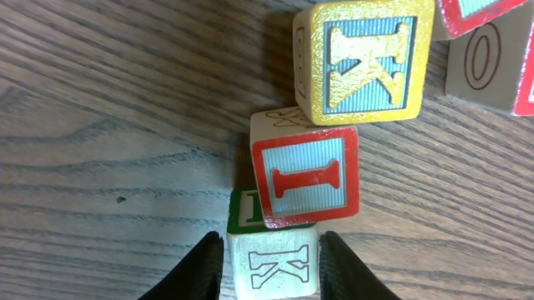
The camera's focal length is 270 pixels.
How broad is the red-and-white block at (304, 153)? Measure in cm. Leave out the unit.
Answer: 2.9
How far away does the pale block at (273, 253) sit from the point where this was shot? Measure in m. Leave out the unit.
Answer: 0.087
